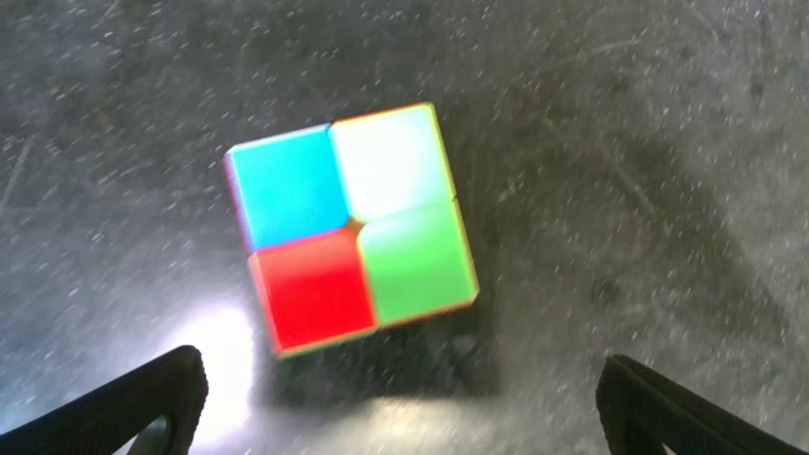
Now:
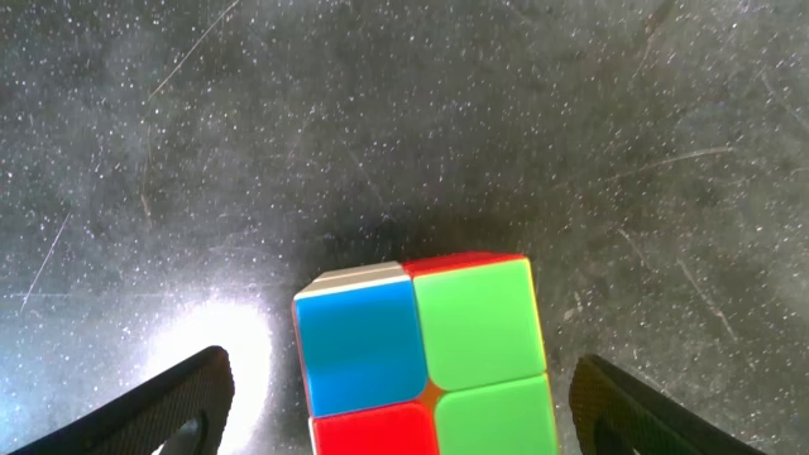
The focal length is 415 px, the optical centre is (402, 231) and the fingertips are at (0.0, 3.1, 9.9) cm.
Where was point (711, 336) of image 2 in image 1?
[630, 209]
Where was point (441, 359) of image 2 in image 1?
[361, 194]
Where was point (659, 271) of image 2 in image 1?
[580, 153]
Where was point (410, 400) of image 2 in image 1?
[335, 230]
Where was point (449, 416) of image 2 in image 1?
[371, 243]
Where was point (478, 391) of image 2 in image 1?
[394, 219]
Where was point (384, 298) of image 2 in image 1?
[308, 146]
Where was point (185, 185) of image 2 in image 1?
[142, 100]
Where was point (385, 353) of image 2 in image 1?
[311, 191]
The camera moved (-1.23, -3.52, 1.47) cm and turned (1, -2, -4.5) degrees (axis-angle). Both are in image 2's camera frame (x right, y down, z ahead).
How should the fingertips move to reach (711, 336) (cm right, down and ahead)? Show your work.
Same point in image 1: (630, 209)
Lens distortion: small
Without the rotation = (630, 209) rotated by (-1, 2, 4.5) degrees = (650, 235)
Parallax in y = 235 - 336 = -101 px
Pixels from centre = 235 - 231 = 4 px
Depth = (focal length * move down - pixels from centre * move ahead) / parallax = (415 * (-3.52) - 4 * 1.47) / (-101) = (-1460.8 - 5.88) / (-101) = -1466.68 / (-101) = 14.5 cm
Right of the camera = (x - centre x) * depth / focal length = (711 - 402) * 14.5 / 415 = 10.8 cm
Down from the camera = (y - centre y) * depth / focal length = (336 - 231) * 14.5 / 415 = 3.7 cm
From the fingertips = (right, down, depth) - fingertips = (10.8, 3.7, 14.5) - (0.0, 3.1, 9.9) = (10.8, 0.6, 4.6) cm
Between the fingers? no
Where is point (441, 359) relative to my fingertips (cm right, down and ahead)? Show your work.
Same point in image 1: (361, 194)
Lens distortion: small
Without the rotation = (361, 194) rotated by (-1, 2, 4.5) degrees = (378, 199)
Parallax in y = 199 - 359 = -160 px
Pixels from centre = 199 - 231 = -32 px
Depth = (focal length * move down - pixels from centre * move ahead) / parallax = (415 * (-3.52) - (-32) * 1.47) / (-160) = (-1460.8 - (-47.04)) / (-160) = -1413.76 / (-160) = 8.8 cm
Right of the camera = (x - centre x) * depth / focal length = (441 - 402) * 8.8 / 415 = 0.8 cm
Down from the camera = (y - centre y) * depth / focal length = (359 - 231) * 8.8 / 415 = 2.7 cm
From the fingertips = (right, down, depth) - fingertips = (0.8, 2.7, 8.8) - (0.0, 3.1, 9.9) = (0.8, -0.4, -1.1) cm
Between the fingers? yes
